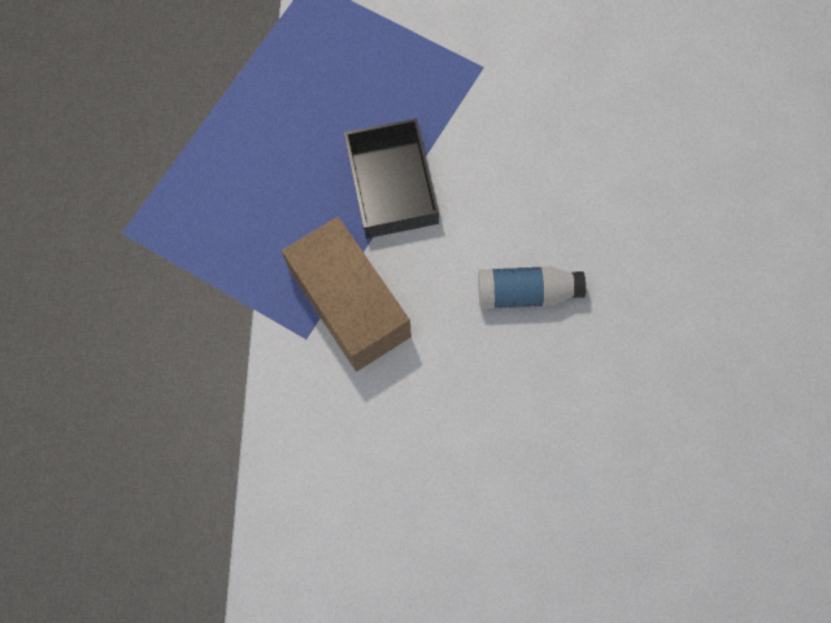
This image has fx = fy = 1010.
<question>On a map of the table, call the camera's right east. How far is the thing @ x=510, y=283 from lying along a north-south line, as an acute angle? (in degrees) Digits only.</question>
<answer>89</answer>
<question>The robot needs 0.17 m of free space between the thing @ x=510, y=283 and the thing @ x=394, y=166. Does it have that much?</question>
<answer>No.</answer>
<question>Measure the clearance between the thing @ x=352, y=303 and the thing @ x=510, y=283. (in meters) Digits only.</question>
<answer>0.08</answer>
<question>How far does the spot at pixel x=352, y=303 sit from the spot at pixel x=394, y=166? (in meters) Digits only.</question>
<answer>0.21</answer>
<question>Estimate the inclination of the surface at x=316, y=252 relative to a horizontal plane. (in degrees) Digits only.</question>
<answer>0</answer>
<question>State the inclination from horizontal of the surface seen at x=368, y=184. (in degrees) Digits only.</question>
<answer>0</answer>
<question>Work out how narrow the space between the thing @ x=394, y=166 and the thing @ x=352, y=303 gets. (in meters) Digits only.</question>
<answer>0.02</answer>
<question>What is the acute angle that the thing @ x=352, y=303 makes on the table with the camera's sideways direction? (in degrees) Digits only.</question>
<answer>57</answer>
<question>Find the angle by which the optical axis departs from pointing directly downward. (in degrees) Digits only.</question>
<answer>18</answer>
